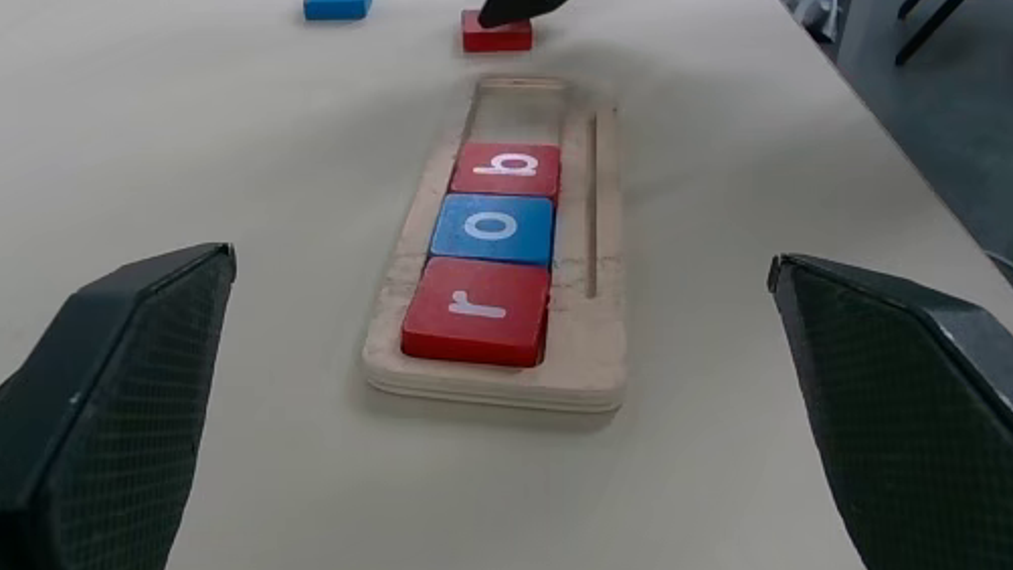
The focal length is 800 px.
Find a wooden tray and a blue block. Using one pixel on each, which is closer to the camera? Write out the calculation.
Wooden tray: at (577, 376), depth ≈ 17.7 cm
Blue block: at (486, 229), depth ≈ 22.1 cm
Comparison: 17.7 < 22.1
Answer: wooden tray
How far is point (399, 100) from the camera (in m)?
0.316
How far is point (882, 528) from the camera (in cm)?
7.8
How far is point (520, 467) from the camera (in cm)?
16.5
